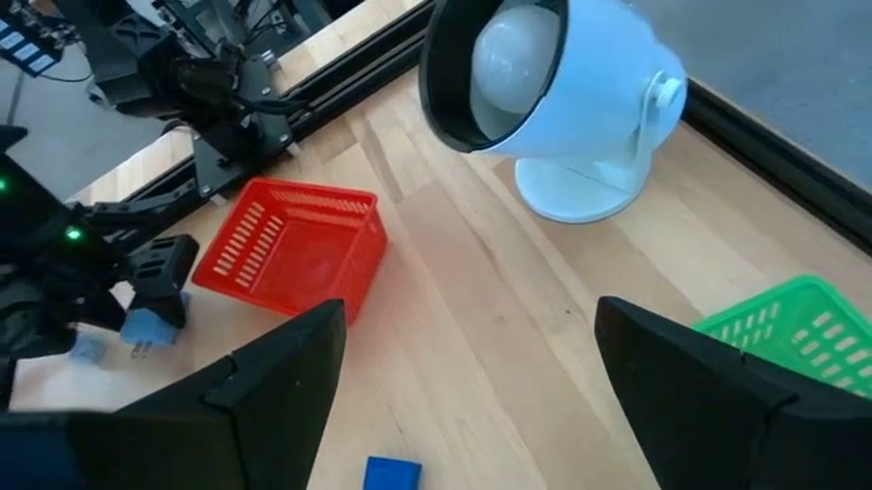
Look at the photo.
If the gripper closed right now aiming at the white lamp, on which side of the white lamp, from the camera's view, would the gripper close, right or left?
left
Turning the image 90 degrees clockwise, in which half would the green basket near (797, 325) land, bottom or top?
bottom
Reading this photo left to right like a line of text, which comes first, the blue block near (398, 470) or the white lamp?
the blue block
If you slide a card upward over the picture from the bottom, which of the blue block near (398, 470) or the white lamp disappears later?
the white lamp
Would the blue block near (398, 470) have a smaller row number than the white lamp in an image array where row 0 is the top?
no
